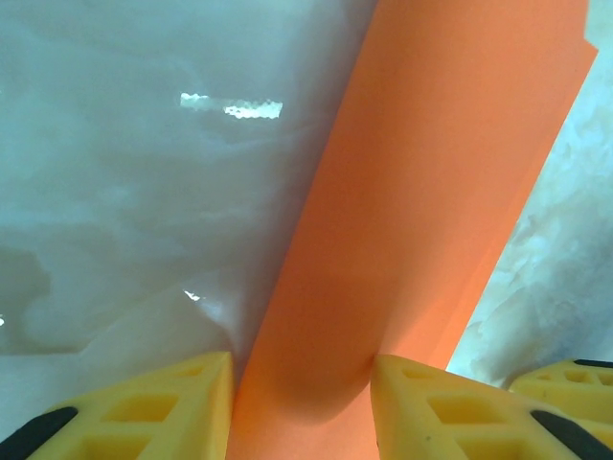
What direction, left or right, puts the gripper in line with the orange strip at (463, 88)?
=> For the orange strip at (463, 88), it's right.
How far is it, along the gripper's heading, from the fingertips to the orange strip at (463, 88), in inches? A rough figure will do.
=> 1 in forward.
